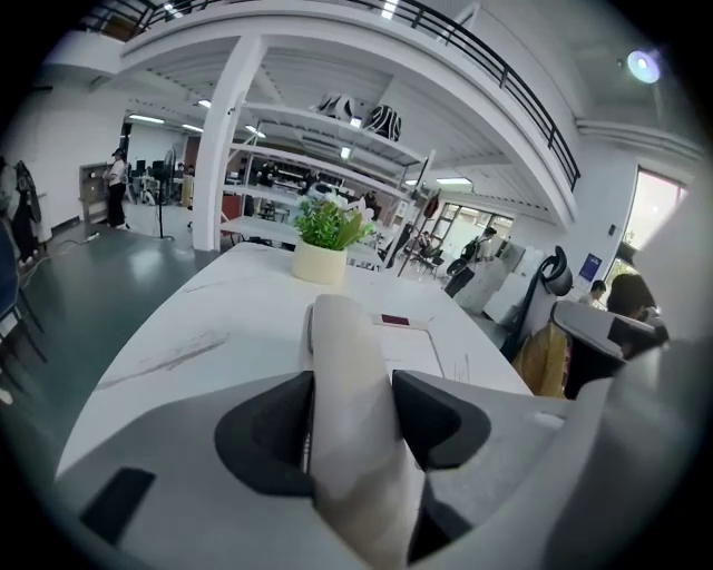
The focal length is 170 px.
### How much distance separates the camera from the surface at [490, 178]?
The camera's distance to the surface at [490, 178] comes out to 2.45 m.

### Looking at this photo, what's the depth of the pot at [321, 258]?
Seen from the camera, the pot at [321, 258] lies at a depth of 0.33 m.

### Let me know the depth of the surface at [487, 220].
The depth of the surface at [487, 220] is 3.53 m.

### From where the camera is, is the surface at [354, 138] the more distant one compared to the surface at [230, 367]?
Yes.

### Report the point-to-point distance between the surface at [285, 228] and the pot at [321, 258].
Straight-line distance, the surface at [285, 228] to the pot at [321, 258]: 1.96 m.

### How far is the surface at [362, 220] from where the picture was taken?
Along the camera's viewing axis, the surface at [362, 220] is 0.32 m out.

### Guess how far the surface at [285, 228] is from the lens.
In camera coordinates, the surface at [285, 228] has a depth of 1.98 m.

